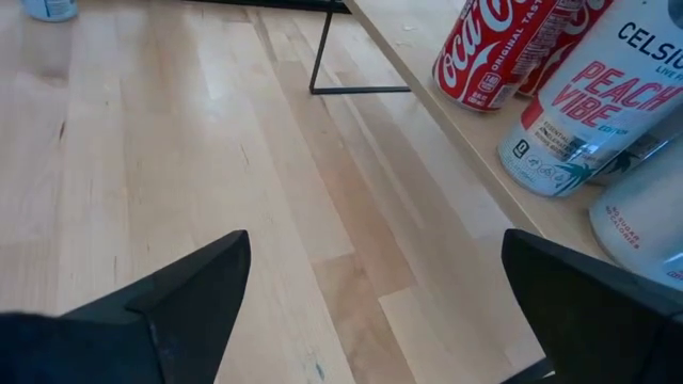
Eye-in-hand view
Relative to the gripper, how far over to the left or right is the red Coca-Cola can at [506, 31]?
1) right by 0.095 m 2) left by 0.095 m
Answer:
1
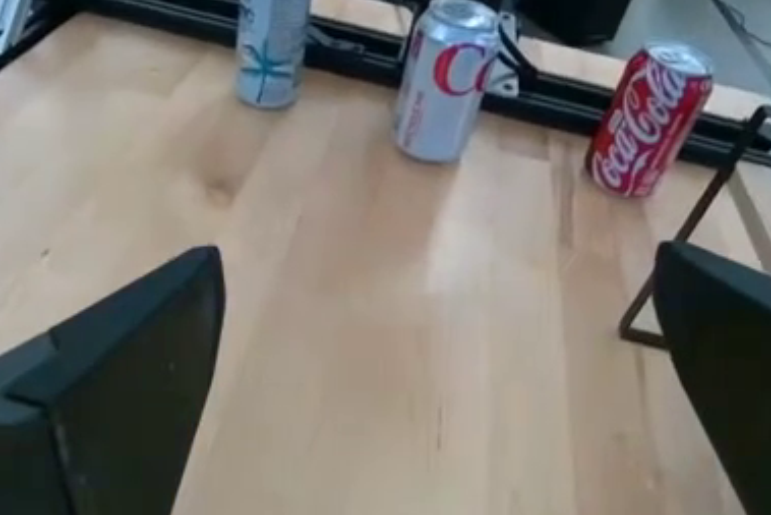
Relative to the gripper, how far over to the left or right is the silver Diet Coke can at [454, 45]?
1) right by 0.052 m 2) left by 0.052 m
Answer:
1
